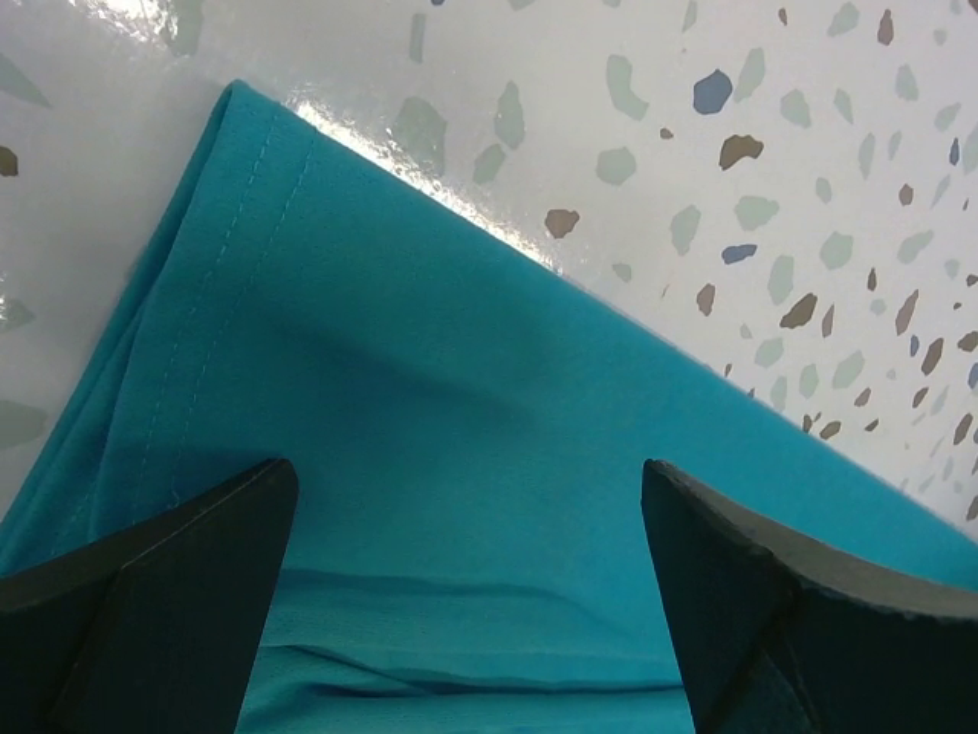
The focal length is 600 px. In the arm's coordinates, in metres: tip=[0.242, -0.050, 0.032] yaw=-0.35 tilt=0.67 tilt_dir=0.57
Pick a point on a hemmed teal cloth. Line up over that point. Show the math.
Hemmed teal cloth: at (466, 413)
Spot straight below the gripper: (434, 436)
Gap right in the image: about 0.010 m
Gap up in the image: about 0.006 m
Image right, in the arm's axes = (cos(yaw), sin(yaw)) = (cos(-0.35), sin(-0.35)) = (0.939, -0.343)
Image up, in the arm's axes = (-sin(yaw), cos(yaw)) = (0.343, 0.939)
Move = gap right * image right + gap up * image up = 0.010 * (0.939, -0.343) + 0.006 * (0.343, 0.939) = (0.011, 0.002) m
Goal = tip + move = (0.242, -0.050) + (0.011, 0.002) = (0.253, -0.048) m
Length of the move = sqrt(0.011^2 + 0.002^2) = 0.011 m
Already lined up (within 0.02 m)? 0.011 < 0.02, so yes
